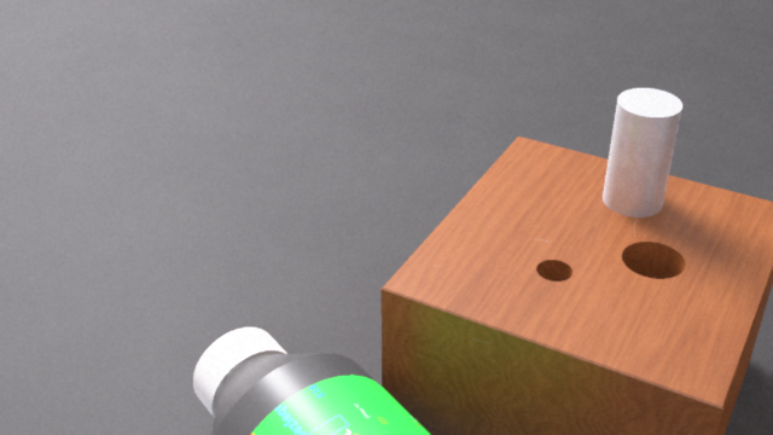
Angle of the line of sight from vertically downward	56°
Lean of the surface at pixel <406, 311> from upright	0°
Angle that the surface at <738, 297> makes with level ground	0°
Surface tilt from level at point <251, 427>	37°
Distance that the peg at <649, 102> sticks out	37 millimetres
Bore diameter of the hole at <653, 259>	19 millimetres
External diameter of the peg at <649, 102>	20 millimetres
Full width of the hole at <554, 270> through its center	11 millimetres
